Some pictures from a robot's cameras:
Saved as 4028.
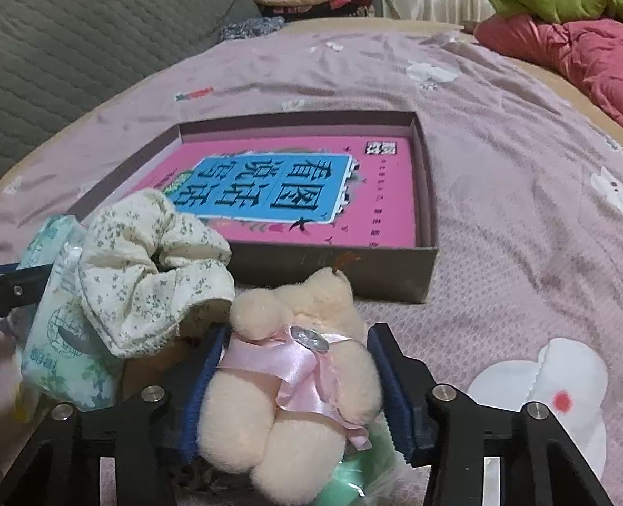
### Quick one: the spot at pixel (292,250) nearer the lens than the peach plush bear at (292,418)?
No

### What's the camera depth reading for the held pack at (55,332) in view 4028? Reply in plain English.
That's 117 mm.

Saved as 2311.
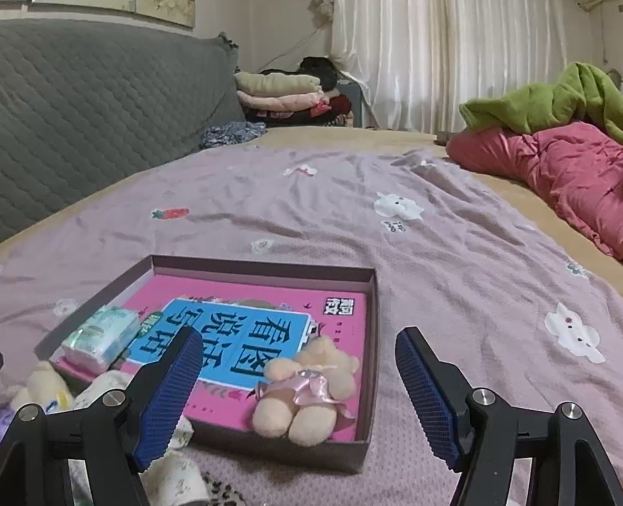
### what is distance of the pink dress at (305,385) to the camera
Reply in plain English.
Roughly 190 mm.

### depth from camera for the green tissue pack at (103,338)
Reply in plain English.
Its depth is about 250 mm.

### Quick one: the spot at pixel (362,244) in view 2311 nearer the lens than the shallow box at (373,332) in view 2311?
No

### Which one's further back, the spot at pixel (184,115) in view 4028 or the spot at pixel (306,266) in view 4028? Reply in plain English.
Looks like the spot at pixel (184,115) in view 4028.

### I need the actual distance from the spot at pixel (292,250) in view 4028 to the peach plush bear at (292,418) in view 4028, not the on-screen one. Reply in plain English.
99 mm or so.

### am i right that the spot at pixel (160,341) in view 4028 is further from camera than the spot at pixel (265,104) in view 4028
No

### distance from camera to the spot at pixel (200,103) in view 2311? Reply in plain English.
1331 mm from the camera.

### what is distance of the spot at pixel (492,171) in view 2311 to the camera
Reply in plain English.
Around 876 mm.

